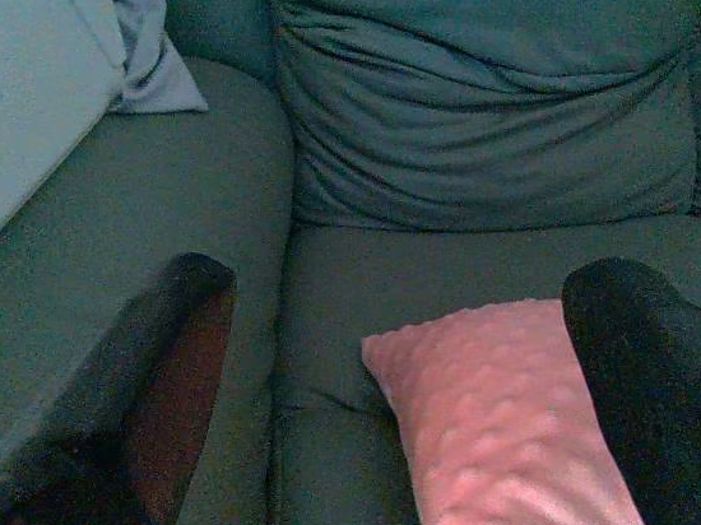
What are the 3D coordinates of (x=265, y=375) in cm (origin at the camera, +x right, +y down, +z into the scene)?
(-5.6, 7.5, 34.8)

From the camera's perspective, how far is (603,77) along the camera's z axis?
543 millimetres

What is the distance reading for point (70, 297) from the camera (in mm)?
254

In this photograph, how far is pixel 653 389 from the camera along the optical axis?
0.071 m

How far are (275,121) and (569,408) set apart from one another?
1.385 feet

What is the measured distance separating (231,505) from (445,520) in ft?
0.328

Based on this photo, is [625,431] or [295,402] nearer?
[625,431]

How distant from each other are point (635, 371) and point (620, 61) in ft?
1.895

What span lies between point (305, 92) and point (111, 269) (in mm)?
340

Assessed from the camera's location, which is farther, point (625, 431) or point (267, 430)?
point (267, 430)

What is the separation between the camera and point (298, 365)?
39.9 cm

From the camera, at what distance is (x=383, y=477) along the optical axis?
1.019ft

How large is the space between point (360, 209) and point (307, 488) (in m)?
0.323

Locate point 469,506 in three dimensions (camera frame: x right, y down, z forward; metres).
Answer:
(0.048, 0.099, 0.210)

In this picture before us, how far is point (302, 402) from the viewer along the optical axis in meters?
0.367

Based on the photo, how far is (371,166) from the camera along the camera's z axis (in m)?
0.543

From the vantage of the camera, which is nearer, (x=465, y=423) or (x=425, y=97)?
(x=465, y=423)

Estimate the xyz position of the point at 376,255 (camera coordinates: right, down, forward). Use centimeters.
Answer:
(2.7, -0.7, 52.7)

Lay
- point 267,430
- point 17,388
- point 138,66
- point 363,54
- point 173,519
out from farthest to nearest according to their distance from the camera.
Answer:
point 363,54 → point 138,66 → point 267,430 → point 17,388 → point 173,519

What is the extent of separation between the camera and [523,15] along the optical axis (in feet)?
1.640

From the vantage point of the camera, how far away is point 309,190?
57.5cm

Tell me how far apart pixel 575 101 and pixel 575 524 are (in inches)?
18.62

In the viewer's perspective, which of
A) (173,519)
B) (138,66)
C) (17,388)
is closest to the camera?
(173,519)
